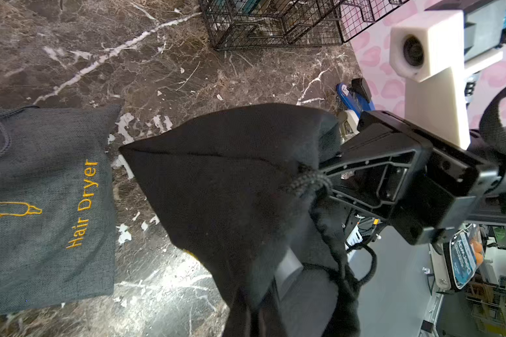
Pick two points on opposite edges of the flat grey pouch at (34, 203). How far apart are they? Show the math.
Actual size ≈ 18.1 cm
Edge pixels: (34, 105), (34, 308)
Size in the image = 308 − 105 = 203 px
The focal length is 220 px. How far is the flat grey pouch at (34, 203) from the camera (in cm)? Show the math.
Depth = focal length × actual size ÷ size in the image = 220 × 18.1 ÷ 203 = 19.6 cm
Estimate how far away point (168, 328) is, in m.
0.289
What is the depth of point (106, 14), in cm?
28.8
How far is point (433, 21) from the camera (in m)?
0.122
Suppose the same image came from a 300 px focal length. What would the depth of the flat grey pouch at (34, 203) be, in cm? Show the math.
Depth = focal length × actual size ÷ size in the image = 300 × 18.1 ÷ 203 = 26.7 cm
